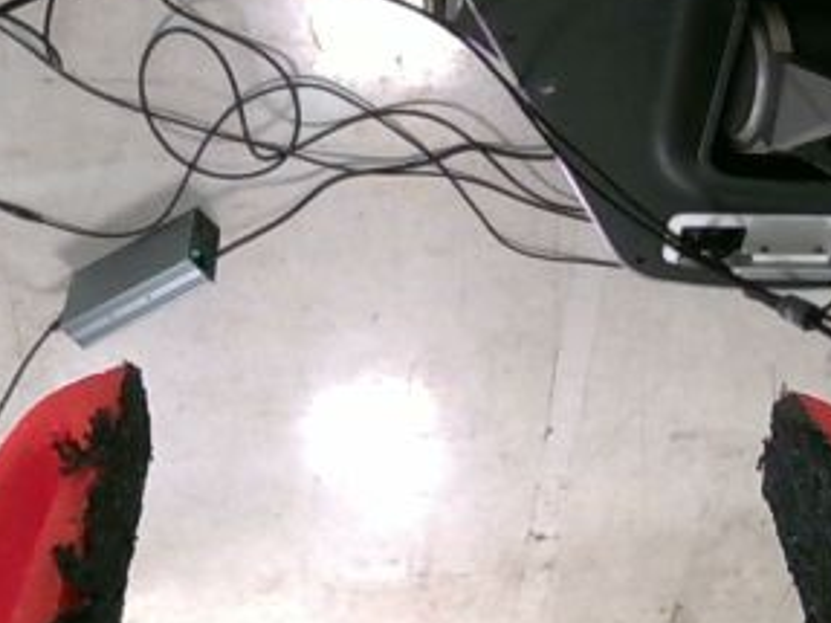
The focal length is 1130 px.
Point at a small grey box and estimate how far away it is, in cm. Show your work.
Position in the image: (172, 259)
Opposite edges: (63, 318), (218, 234)
Size in pixels = √((218 - 63)² + (318 - 234)²) = 176 px
Real size ≈ 21.9 cm
Depth = focal length × real size / size in pixels = 1130 × 21.9 / 176 = 140.6 cm
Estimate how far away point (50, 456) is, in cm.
8.2
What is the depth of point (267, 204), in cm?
139.8
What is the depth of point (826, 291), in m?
1.045
